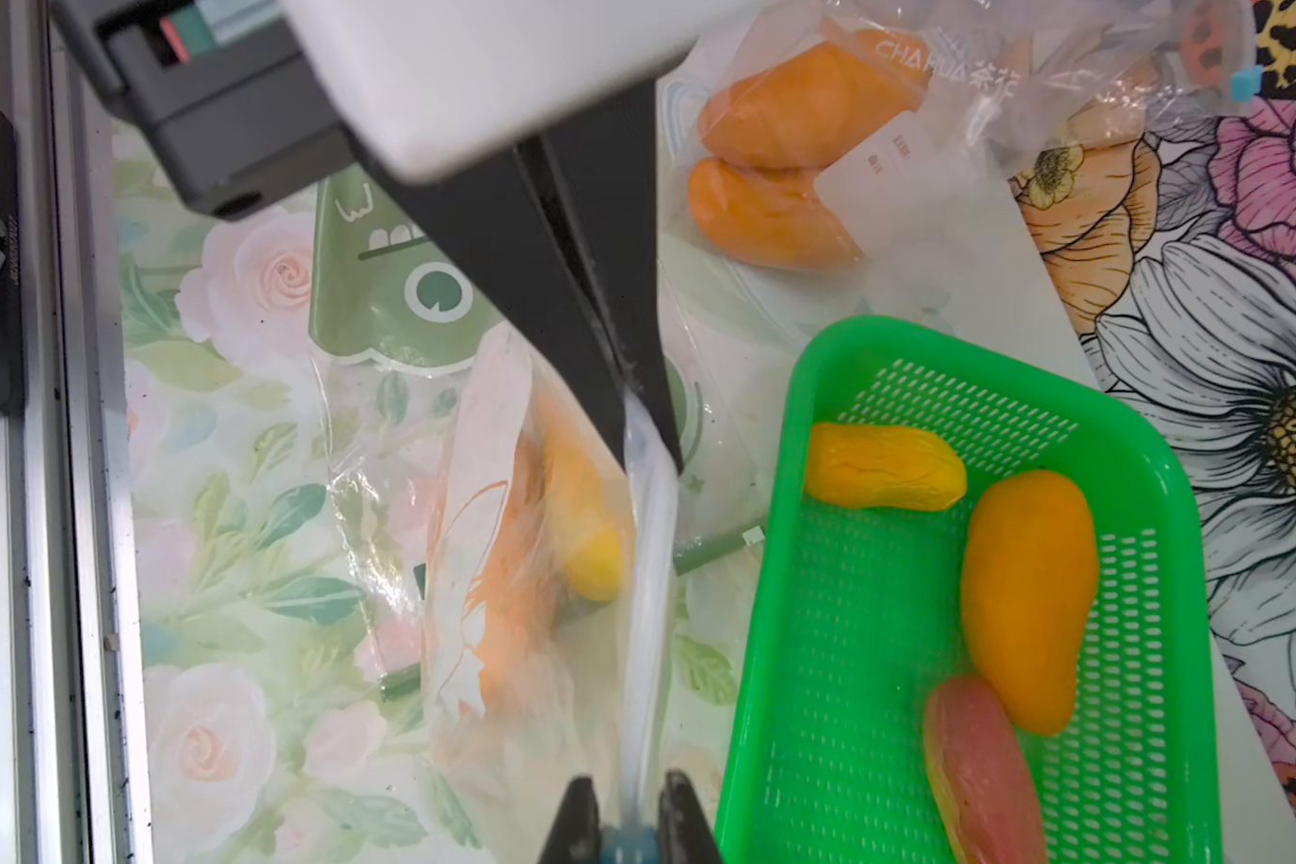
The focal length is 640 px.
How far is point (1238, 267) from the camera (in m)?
0.42
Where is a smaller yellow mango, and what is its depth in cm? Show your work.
Position in the image: (873, 467)
Edges: (884, 506), (887, 426)
Size in the image = √((887 - 884)² + (506 - 426)²) = 80 px
Actual size ≈ 4.9 cm
Distance from the camera = focal length · actual size / size in the image = 640 · 4.9 / 80 = 39.2 cm
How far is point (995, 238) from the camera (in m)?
0.54
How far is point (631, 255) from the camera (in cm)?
11.3
